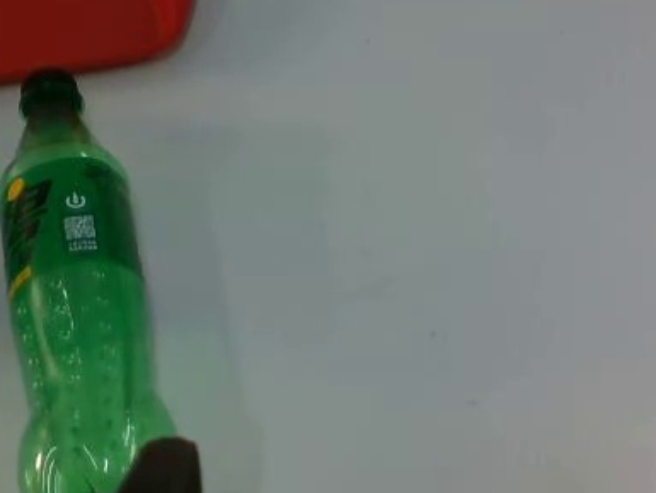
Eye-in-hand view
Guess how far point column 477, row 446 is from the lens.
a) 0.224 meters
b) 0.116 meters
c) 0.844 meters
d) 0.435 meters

d) 0.435 meters

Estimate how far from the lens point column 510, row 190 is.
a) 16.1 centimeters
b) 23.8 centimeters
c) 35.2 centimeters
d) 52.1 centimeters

d) 52.1 centimeters

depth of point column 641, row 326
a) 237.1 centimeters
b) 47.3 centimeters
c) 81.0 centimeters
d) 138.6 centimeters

b) 47.3 centimeters

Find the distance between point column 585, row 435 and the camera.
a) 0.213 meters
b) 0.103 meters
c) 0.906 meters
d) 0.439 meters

d) 0.439 meters

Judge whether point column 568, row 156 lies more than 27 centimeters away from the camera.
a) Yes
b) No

a) Yes

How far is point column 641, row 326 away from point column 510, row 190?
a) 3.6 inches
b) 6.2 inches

a) 3.6 inches

